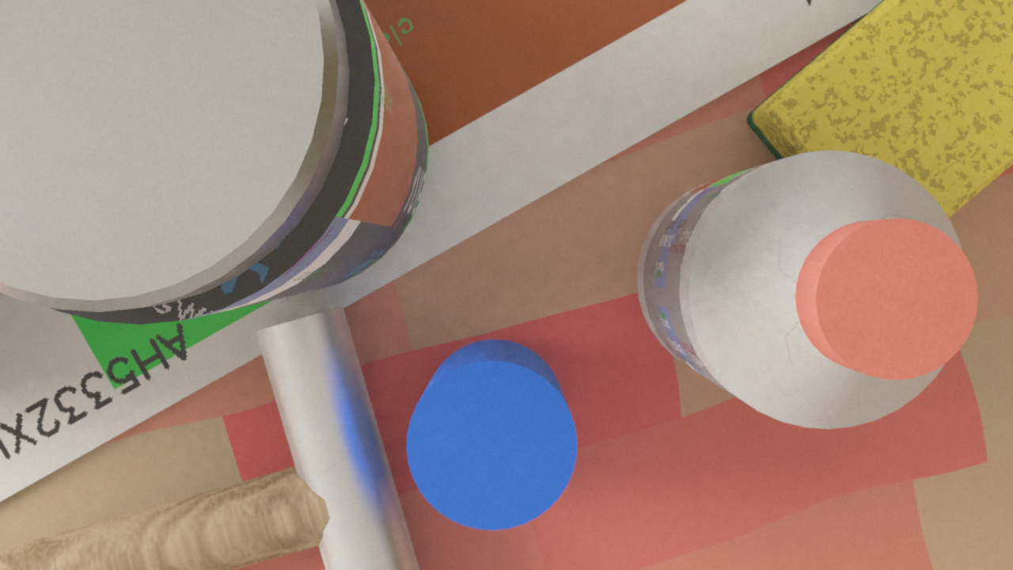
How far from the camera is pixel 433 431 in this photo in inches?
9.93

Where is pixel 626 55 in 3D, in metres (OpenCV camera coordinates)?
(0.037, -0.071, 0.305)

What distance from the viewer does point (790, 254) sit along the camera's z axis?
0.659 ft

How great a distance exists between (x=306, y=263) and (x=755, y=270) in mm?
92

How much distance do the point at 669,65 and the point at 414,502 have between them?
0.519 feet

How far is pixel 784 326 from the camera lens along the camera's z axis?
20.2 cm

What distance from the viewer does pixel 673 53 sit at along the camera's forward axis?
305 mm

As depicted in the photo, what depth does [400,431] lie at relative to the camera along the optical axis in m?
0.311

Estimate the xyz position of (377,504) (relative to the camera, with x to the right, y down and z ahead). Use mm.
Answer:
(-37, 64, 287)

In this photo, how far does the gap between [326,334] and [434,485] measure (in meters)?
0.059

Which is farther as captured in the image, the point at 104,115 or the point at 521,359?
the point at 521,359

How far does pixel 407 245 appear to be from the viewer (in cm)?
30.7

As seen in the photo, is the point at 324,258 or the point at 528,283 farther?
the point at 528,283

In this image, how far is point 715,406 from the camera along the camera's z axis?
311mm

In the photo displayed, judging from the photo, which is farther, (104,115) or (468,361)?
(468,361)

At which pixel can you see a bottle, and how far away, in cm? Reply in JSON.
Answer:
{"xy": [810, 287], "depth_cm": 18.6}

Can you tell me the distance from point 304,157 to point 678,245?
11.5 centimetres

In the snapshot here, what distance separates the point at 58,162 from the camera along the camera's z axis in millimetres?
157
